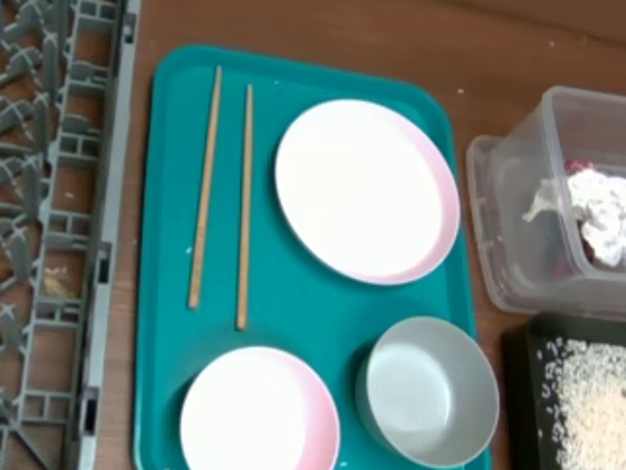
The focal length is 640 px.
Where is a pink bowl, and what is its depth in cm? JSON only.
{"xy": [260, 424], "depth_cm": 47.9}
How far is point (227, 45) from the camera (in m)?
0.616
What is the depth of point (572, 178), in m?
0.618
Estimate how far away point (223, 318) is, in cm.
52.4
